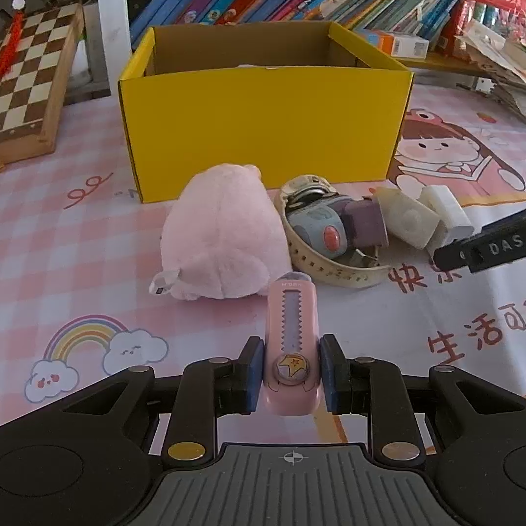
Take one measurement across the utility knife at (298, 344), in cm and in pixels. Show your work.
True size ≈ 1.9 cm
Edges: (266, 345), (317, 344)
Size in pixels = √((317 - 266)² + (345 - 344)²) = 51 px
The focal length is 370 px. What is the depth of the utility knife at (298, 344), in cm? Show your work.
Depth = focal length · true size / size in pixels = 370 · 1.9 / 51 = 13.8 cm
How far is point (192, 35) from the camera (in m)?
0.382
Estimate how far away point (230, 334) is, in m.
0.229
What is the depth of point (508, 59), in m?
0.521
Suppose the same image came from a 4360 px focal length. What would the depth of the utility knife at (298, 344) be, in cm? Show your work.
Depth = focal length · true size / size in pixels = 4360 · 1.9 / 51 = 162.4 cm
